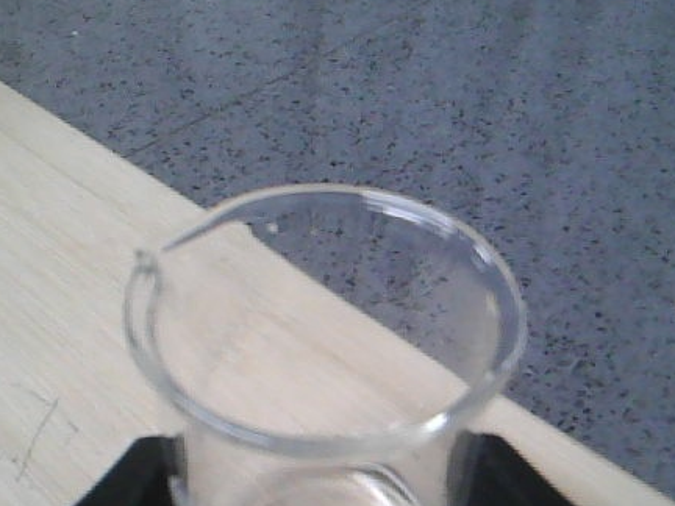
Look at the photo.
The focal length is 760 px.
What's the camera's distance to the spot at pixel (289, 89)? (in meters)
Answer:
Close to 0.306 m.
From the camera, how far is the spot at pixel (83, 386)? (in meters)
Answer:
Its depth is about 0.166 m.
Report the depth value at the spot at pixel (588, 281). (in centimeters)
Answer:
Close to 22.2 cm.
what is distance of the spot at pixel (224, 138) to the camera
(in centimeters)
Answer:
Around 27.7 cm.
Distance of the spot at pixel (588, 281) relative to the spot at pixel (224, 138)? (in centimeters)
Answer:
About 13.5 cm apart.
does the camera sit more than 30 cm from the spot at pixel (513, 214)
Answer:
no
